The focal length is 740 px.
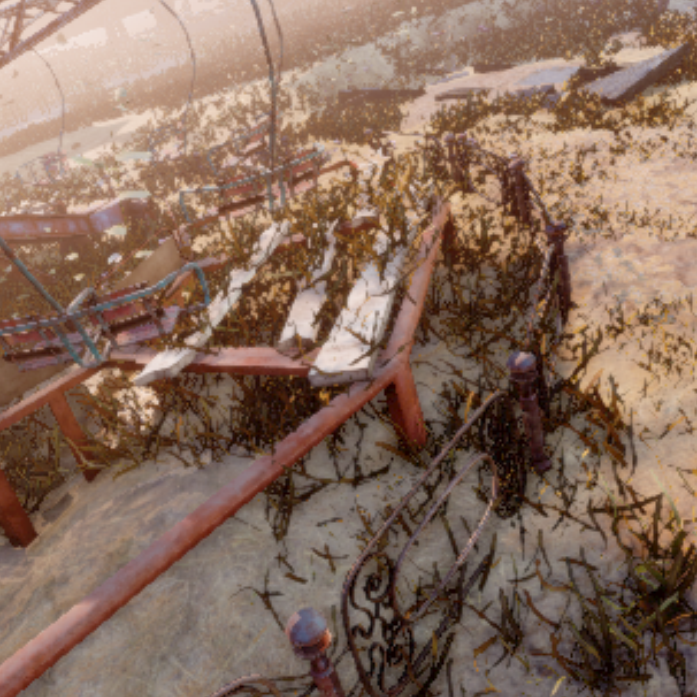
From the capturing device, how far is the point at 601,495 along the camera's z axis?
164 inches

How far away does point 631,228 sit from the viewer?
7085 millimetres

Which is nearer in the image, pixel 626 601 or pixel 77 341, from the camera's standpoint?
pixel 626 601

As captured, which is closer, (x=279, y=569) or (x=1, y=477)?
(x=279, y=569)

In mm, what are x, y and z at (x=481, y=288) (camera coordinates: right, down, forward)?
(1118, -517, 6331)

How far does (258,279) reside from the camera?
848 cm

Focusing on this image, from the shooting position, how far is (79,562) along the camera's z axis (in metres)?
4.86

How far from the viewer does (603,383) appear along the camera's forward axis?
5.08 metres

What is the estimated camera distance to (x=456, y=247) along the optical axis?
7196 mm

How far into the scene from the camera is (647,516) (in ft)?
12.9

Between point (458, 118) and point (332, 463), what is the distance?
857 centimetres

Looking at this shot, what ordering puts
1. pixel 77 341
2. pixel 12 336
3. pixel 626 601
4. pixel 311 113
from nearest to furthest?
1. pixel 626 601
2. pixel 12 336
3. pixel 77 341
4. pixel 311 113

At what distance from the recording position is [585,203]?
305 inches

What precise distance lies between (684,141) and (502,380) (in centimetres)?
535

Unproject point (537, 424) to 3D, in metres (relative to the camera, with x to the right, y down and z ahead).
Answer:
(1.07, 0.43, 4.31)

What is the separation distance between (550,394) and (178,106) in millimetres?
20673

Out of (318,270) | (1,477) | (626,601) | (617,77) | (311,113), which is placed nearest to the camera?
(626,601)

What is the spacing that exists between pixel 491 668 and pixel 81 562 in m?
2.79

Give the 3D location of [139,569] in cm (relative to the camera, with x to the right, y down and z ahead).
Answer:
(-100, 105, 348)

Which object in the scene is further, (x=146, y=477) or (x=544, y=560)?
(x=146, y=477)

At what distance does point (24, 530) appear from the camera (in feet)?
18.4

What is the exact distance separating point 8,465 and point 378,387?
13.8 ft

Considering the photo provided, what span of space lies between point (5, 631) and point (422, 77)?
17.6 m
